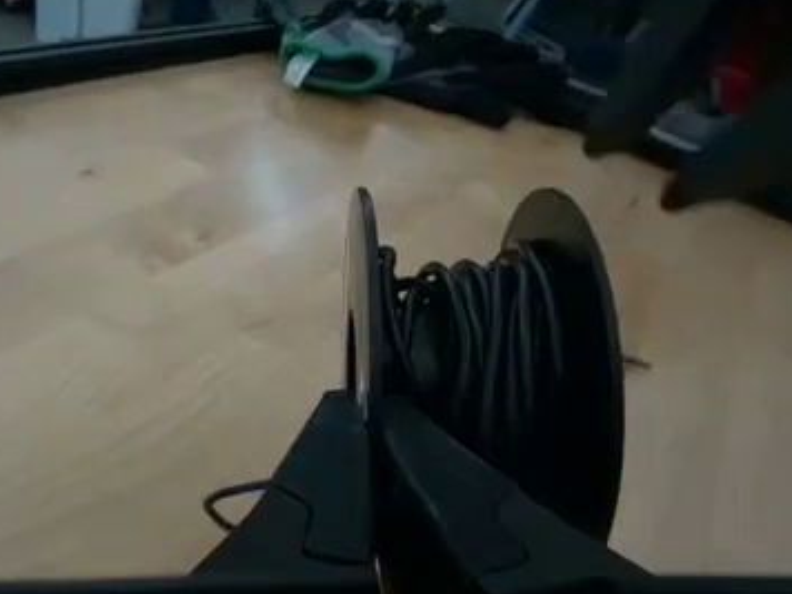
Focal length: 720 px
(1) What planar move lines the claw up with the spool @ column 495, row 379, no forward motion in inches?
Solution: right: 0.8 in, then up: 0.1 in
